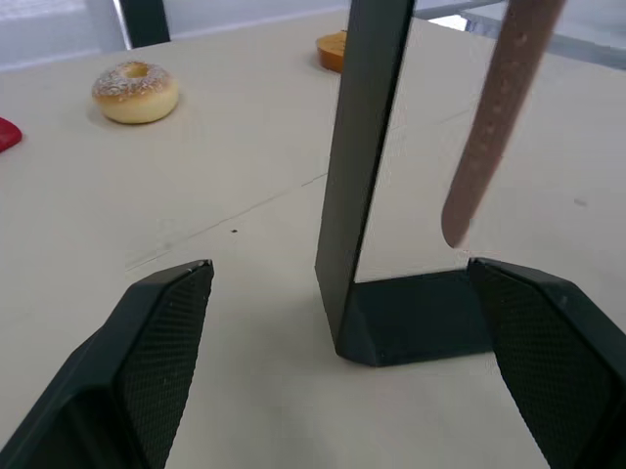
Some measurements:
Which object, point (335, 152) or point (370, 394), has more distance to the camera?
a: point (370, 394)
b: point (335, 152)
a
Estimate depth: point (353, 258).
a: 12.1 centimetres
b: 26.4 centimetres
a
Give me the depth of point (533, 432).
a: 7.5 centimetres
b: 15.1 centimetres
a
